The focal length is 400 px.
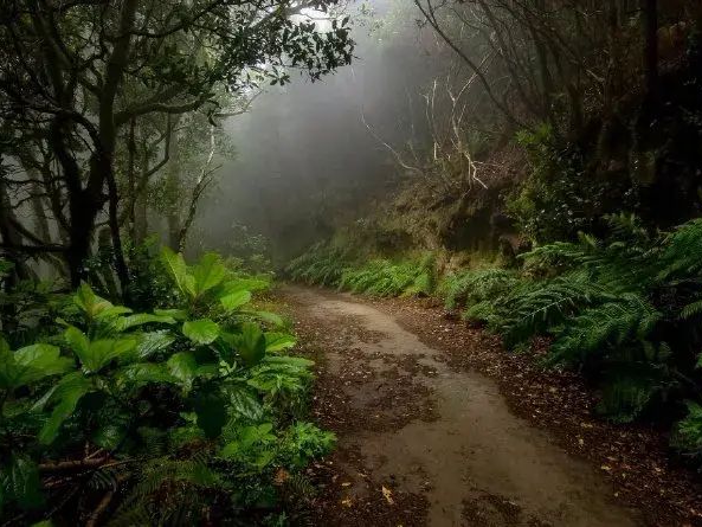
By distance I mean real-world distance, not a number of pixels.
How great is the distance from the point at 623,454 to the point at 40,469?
4.68 m

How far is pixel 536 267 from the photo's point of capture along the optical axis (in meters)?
8.02

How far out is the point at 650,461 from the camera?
390 cm

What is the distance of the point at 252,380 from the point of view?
1.98m

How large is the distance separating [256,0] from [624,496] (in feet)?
22.3

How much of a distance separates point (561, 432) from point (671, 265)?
2200 mm

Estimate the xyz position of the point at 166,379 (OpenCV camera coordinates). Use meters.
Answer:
(-0.70, 0.44, 1.48)

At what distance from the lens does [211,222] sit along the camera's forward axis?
3185 centimetres

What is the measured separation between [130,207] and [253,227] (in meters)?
22.2

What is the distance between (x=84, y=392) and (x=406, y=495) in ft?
9.90

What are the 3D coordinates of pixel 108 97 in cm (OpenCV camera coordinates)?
(-271, -185, 434)

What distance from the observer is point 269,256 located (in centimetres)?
2306

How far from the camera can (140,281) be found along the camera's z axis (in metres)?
4.50

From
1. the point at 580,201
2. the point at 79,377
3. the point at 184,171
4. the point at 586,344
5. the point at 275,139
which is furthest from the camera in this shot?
the point at 275,139

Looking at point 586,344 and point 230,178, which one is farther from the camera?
point 230,178

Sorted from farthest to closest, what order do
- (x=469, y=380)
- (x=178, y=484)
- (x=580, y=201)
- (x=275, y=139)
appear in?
1. (x=275, y=139)
2. (x=580, y=201)
3. (x=469, y=380)
4. (x=178, y=484)

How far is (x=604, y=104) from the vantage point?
24.6 feet

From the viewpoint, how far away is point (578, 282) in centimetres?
570

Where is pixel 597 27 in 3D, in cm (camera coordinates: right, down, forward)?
(470, -452, 800)

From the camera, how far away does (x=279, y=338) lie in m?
1.99

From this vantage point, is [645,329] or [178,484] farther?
[645,329]

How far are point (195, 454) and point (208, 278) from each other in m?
1.30
